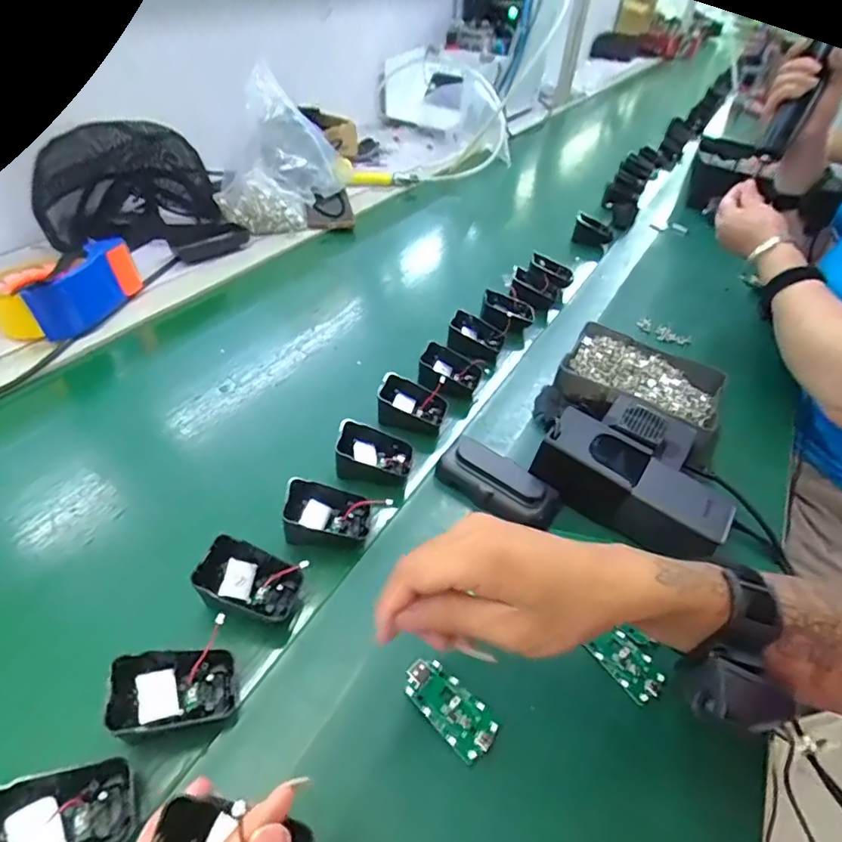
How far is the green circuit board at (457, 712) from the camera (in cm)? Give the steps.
Edge pixels: (411, 665), (490, 750)
Actual size ~ 7.4 cm
Apparent size = sqrt((490 - 411)**2 + (750 - 665)**2) = 116 px
Focal length ~ 530 px
Depth = focal length * actual size / apparent size = 530 * 7.4 / 116 = 33.8 cm
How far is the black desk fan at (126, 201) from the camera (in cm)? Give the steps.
Edge pixels: (34, 216), (248, 231)
Actual size ~ 30.4 cm
Apparent size = sqrt((248 - 34)**2 + (231 - 216)**2) = 215 px
Depth = focal length * actual size / apparent size = 530 * 30.4 / 215 = 74.9 cm
